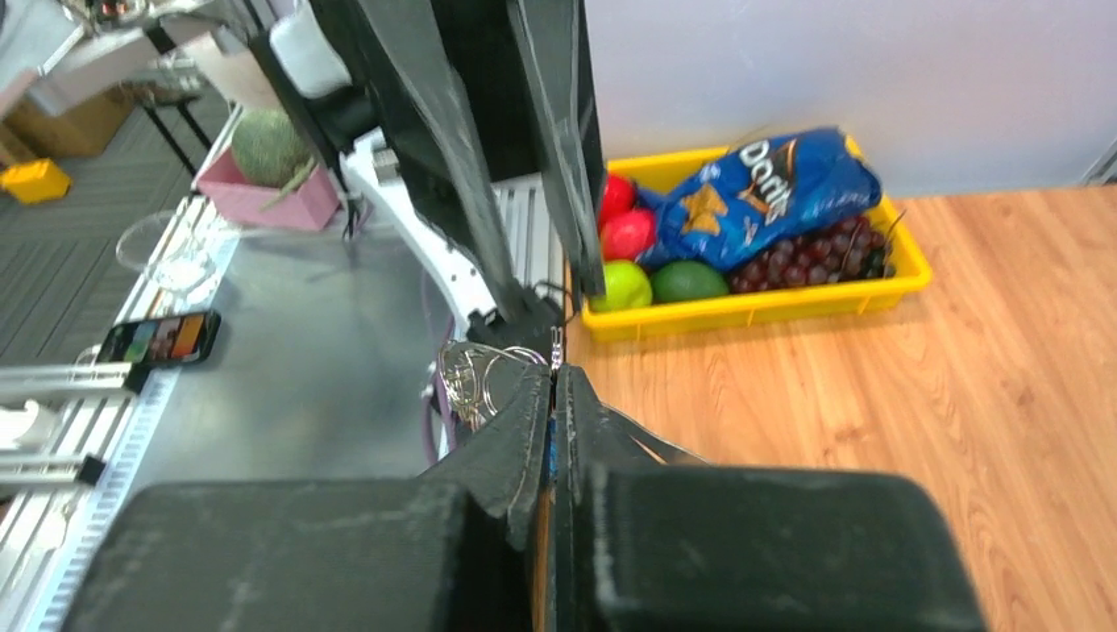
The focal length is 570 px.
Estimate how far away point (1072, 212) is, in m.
0.686
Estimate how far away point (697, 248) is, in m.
0.622
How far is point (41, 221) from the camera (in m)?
2.164
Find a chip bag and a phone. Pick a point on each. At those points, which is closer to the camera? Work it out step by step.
Chip bag: pixel (789, 183), depth ≈ 62.4 cm
Phone: pixel (165, 341), depth ≈ 69.0 cm
Depths: 62.4 < 69.0
Closer: chip bag
